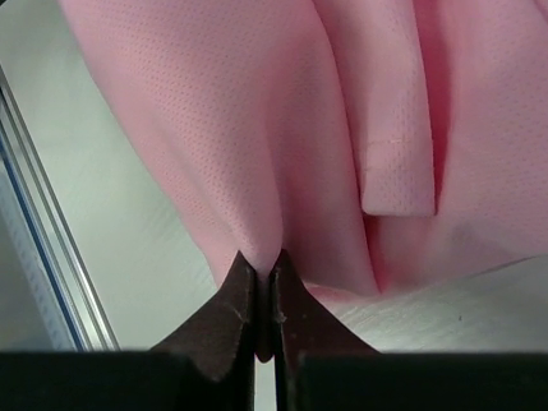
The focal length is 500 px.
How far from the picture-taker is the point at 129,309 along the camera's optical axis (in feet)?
0.991

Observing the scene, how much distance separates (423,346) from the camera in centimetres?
14.7

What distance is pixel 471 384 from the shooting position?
0.108 ft

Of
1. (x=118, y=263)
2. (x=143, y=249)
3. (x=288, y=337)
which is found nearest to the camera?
(x=288, y=337)

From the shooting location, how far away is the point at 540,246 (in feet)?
0.370

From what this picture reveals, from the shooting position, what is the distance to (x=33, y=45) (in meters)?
0.327

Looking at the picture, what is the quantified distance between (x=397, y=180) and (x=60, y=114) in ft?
0.846

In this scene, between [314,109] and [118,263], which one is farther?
[118,263]

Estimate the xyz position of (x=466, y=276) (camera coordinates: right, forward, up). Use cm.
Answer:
(5.0, 13.0, -1.8)

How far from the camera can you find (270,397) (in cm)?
21.2

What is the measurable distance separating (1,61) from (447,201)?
385 millimetres

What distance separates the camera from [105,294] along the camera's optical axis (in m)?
0.328

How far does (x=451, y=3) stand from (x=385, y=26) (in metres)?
0.016

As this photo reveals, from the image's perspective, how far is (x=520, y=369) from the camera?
0.034 meters

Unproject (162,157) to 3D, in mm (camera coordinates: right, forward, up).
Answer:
(-32, 146, 14)

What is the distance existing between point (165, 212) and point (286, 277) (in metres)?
0.136

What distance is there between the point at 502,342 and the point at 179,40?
111 millimetres

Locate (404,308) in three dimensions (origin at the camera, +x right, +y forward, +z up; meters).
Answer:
(0.039, 0.149, -0.030)

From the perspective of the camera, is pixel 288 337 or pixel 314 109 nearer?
pixel 288 337

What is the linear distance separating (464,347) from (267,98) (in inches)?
3.37

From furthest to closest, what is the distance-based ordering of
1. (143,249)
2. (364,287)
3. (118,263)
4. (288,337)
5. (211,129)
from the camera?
(118,263) > (143,249) > (364,287) > (211,129) > (288,337)

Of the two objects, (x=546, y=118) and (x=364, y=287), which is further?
(x=364, y=287)

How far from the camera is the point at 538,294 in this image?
4.65 inches
